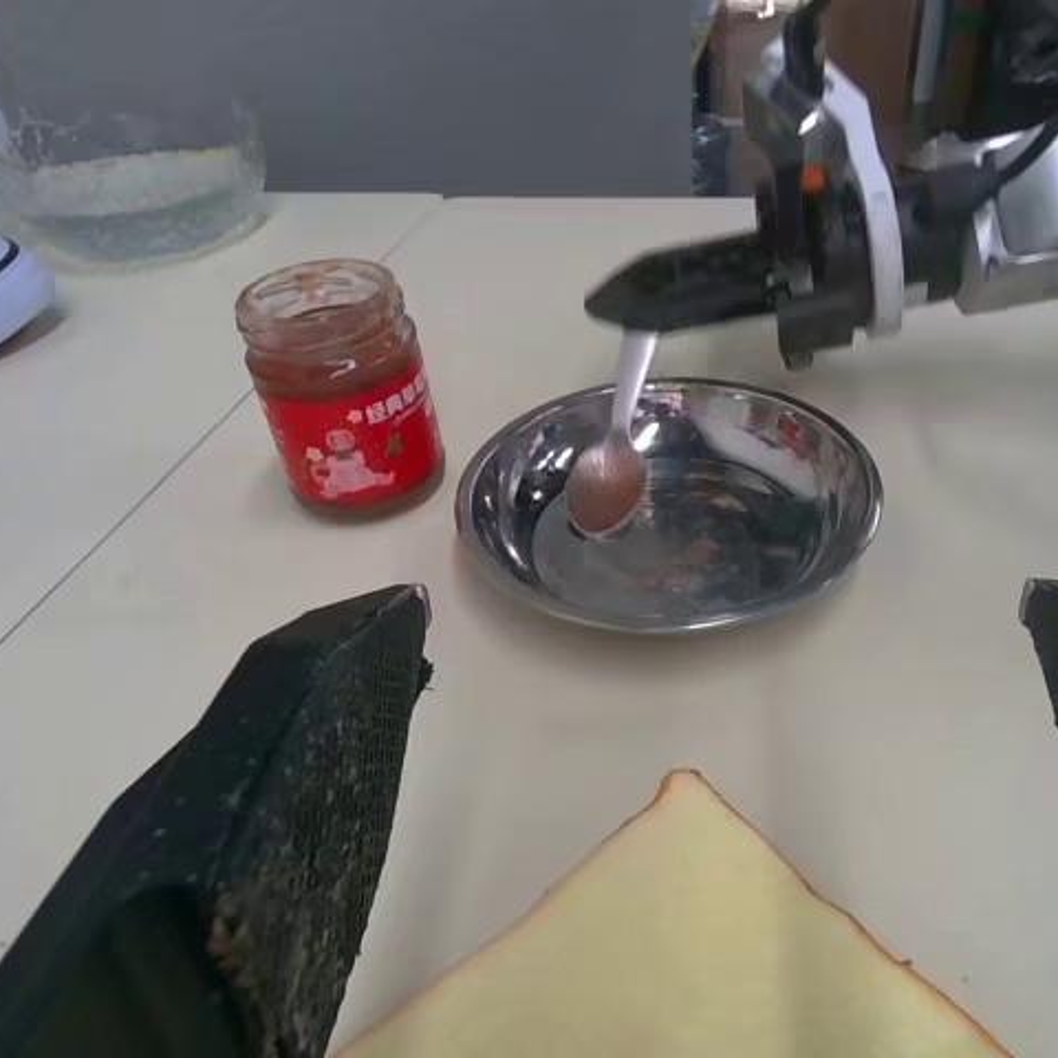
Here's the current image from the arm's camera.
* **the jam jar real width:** 5.5 cm
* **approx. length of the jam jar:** 8.7 cm
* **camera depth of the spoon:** 30.9 cm
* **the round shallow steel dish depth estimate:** 30.5 cm
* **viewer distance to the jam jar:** 27.4 cm
